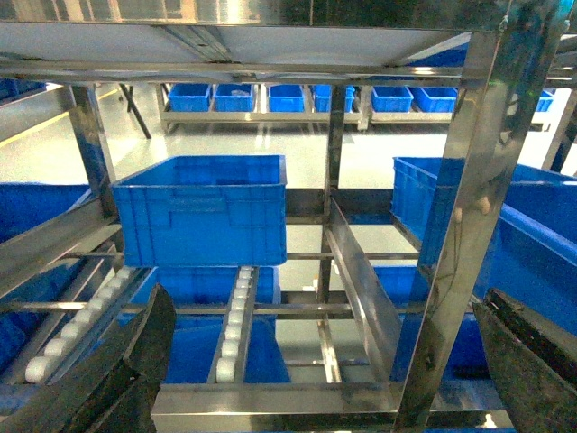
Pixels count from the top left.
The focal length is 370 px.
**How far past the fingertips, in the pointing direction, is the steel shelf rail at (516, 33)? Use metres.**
0.168

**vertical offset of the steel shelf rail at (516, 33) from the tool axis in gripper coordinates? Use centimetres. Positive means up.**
+5.9

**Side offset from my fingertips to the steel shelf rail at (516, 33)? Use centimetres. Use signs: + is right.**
+12.3

